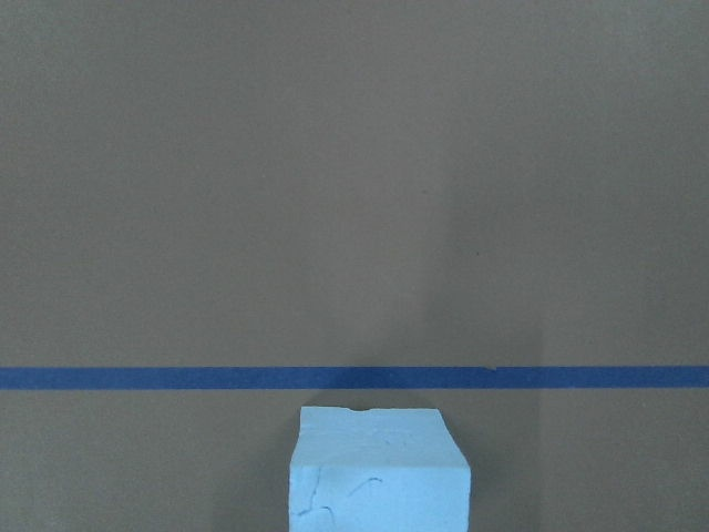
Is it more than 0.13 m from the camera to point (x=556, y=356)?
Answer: yes
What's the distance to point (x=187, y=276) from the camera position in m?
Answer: Depth: 0.222 m.
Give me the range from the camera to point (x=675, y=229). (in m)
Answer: About 0.225 m from the camera.
